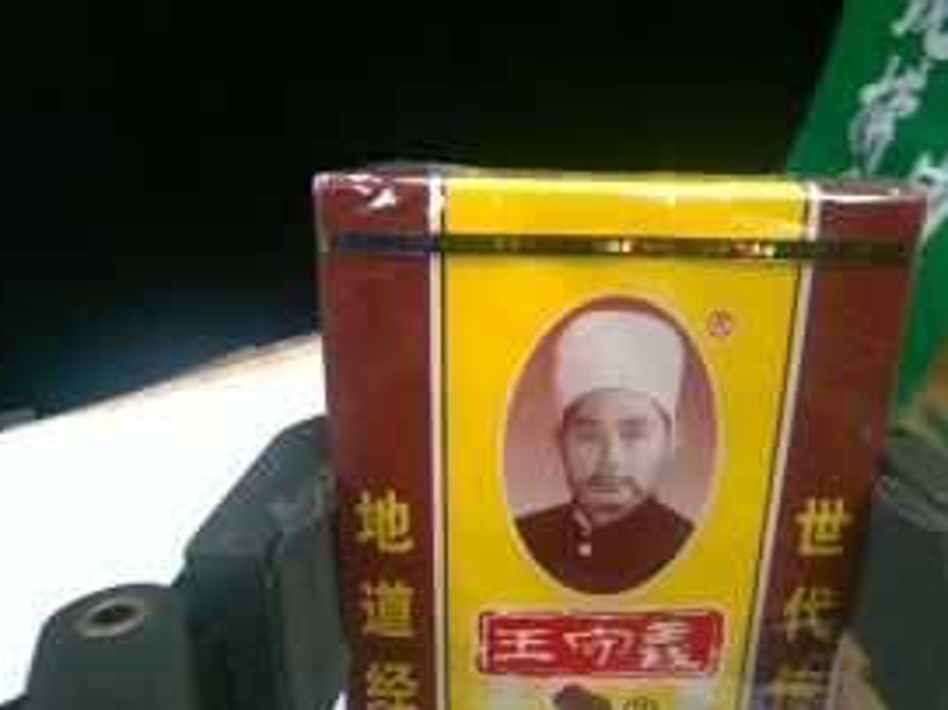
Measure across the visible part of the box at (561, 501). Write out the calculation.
True size ≈ 5.7 cm
Edge pixels: (341, 501), (865, 501)
Size in pixels = 865 - 341 = 524 px
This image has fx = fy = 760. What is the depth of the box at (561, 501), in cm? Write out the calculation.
Depth = focal length * true size / size in pixels = 760 * 5.7 / 524 = 8.3 cm
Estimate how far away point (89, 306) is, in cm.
109.2
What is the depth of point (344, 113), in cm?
106.2
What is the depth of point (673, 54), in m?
1.189
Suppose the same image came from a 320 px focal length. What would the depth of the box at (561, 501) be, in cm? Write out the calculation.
Depth = focal length * true size / size in pixels = 320 * 5.7 / 524 = 3.5 cm
